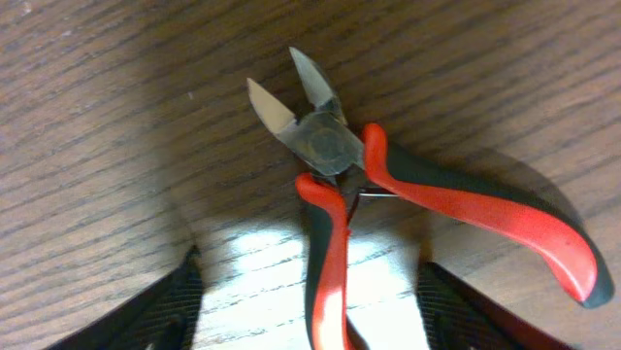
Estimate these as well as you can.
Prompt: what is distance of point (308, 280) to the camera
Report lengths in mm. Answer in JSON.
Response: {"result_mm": 92}

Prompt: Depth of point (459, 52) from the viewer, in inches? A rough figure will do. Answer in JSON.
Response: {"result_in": 3}

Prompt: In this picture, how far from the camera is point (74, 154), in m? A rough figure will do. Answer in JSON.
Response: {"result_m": 0.08}

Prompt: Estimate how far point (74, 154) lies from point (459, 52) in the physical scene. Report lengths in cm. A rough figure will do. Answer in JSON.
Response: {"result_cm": 10}

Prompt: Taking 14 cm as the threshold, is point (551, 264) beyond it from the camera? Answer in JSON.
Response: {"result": false}

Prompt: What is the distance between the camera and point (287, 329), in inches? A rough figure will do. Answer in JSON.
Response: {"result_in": 4}

